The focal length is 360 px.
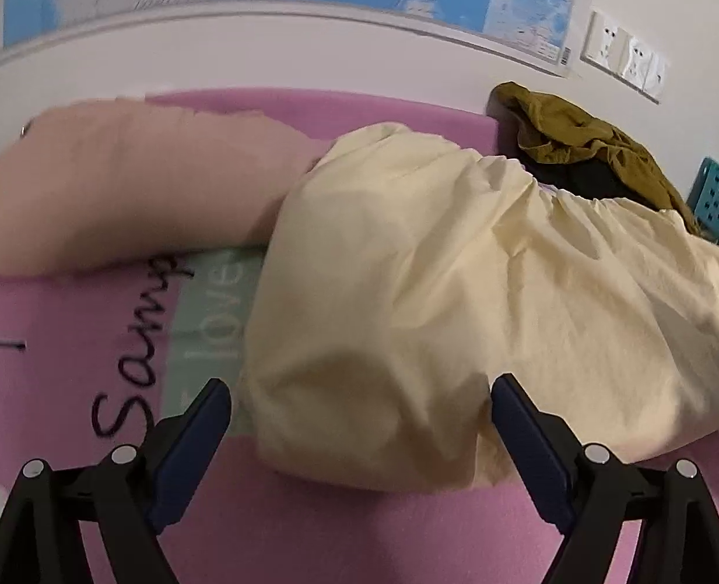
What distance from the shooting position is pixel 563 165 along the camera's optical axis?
37.9 centimetres

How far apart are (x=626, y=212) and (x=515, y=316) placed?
0.230 m

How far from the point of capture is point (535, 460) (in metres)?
0.077

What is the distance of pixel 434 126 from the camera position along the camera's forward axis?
40.9cm

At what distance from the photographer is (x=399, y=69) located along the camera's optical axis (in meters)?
0.368

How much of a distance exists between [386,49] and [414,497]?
426 millimetres

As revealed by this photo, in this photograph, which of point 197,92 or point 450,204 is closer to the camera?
point 450,204

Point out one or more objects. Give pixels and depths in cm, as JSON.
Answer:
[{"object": "large pale yellow garment", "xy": [474, 291], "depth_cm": 14.5}, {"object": "pink bedsheet", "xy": [358, 553], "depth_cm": 10.9}, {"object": "peach pillow", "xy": [113, 192], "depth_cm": 15.6}]

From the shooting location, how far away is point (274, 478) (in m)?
0.126

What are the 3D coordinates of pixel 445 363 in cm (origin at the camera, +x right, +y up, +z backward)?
(2.9, -2.5, -11.9)

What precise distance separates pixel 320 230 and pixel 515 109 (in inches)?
15.57

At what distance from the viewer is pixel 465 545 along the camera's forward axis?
11.5 cm

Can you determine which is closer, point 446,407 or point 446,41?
point 446,407

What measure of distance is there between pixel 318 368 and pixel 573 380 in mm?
104

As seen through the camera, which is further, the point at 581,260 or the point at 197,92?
the point at 197,92

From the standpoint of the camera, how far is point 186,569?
9.0cm

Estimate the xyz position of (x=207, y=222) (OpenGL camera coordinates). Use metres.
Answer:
(-0.088, 0.040, -0.190)

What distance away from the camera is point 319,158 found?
0.712ft
